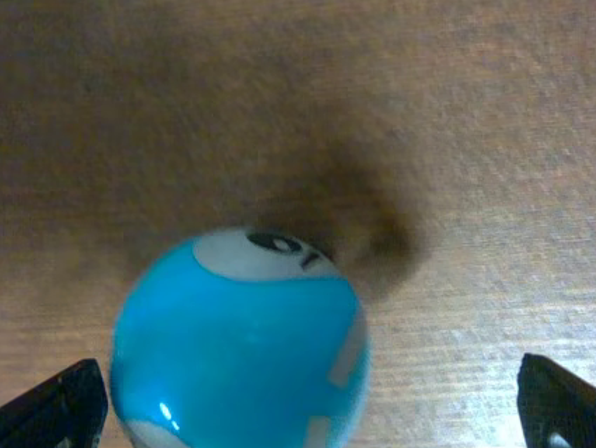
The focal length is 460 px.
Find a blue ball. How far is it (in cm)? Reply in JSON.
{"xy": [239, 374], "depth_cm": 8.6}
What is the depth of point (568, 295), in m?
0.128
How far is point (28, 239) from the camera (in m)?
0.145
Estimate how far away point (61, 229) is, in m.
0.144
